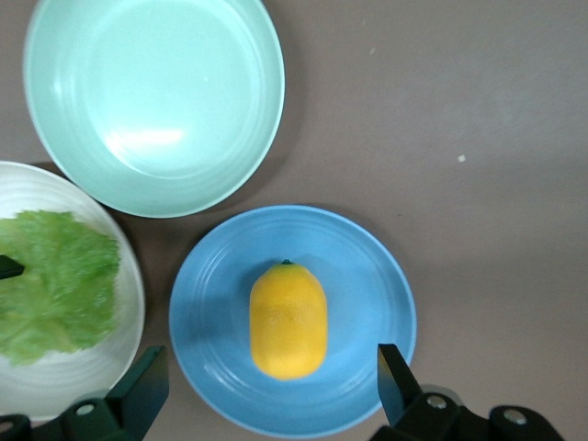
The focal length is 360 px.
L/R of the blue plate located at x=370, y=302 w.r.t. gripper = right
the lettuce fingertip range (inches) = 8.2
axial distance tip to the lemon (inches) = 2.9
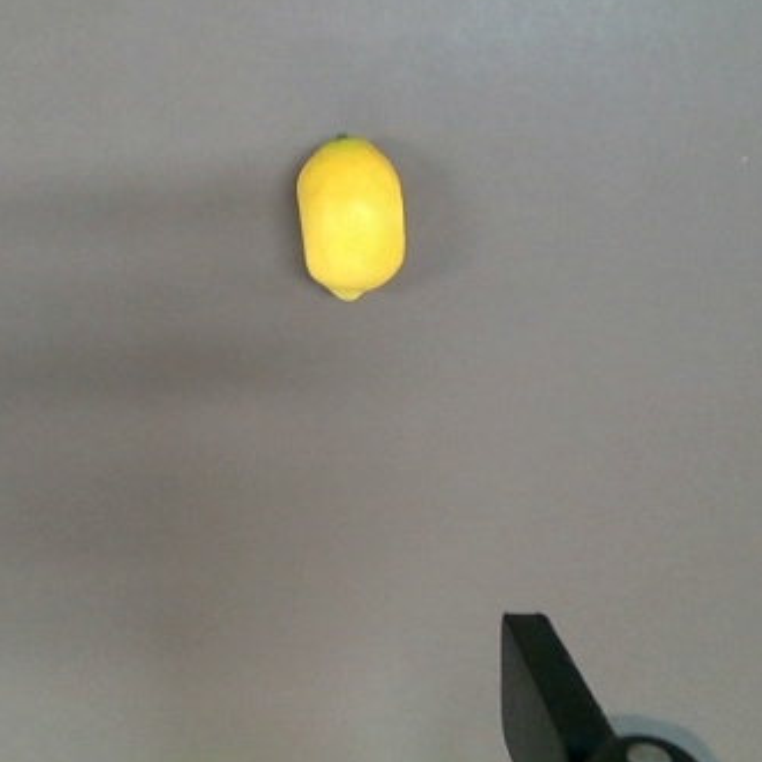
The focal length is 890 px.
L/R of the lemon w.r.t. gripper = right
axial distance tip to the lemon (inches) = 12.7
